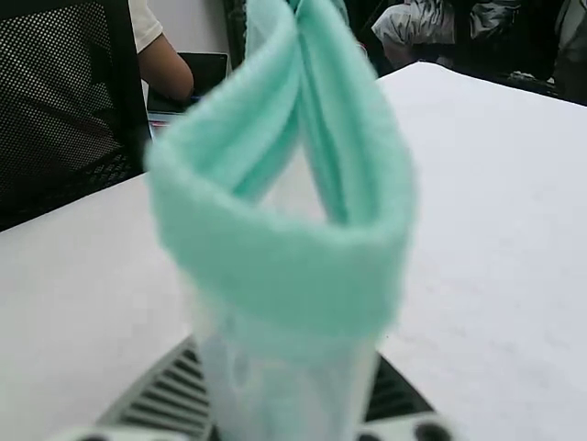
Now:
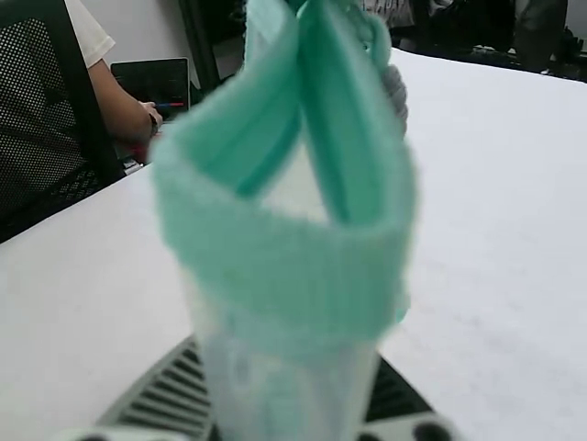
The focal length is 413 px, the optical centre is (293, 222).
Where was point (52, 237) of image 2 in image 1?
[84, 217]
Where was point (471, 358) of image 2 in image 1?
[499, 390]
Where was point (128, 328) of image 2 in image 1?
[152, 316]
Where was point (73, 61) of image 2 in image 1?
[121, 46]
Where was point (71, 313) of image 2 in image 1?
[96, 295]
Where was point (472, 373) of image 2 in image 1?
[499, 405]
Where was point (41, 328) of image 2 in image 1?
[66, 306]
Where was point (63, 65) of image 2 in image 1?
[111, 50]
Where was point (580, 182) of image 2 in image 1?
out of view
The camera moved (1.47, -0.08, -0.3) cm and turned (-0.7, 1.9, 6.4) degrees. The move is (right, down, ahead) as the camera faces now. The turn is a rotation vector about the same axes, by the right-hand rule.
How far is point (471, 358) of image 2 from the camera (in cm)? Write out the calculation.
Same point in image 1: (499, 390)
Lens distortion: small
Without the rotation = (499, 390) rotated by (0.7, -1.9, -6.4) degrees = (498, 359)
Disparity in x = 498 - 471 = 27 px
Pixels from centre = 498 - 293 = 205 px
Depth = (focal length · move right - pixels from centre · move ahead) / disparity = (413 · 1.47 - 205 · (-0.3)) / 27 = (607.11 - (-61.5)) / 27 = 668.61 / 27 = 24.8 cm
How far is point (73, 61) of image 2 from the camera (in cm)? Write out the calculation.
Same point in image 1: (121, 46)
Lens distortion: small
Without the rotation = (121, 46) rotated by (0.7, -1.9, -6.4) degrees = (84, 59)
Disparity in x = 84 - 73 = 11 px
Pixels from centre = 84 - 293 = -209 px
Depth = (focal length · move right - pixels from centre · move ahead) / disparity = (413 · 1.47 - (-209) · (-0.3)) / 11 = (607.11 - 62.7) / 11 = 544.41 / 11 = 49.5 cm
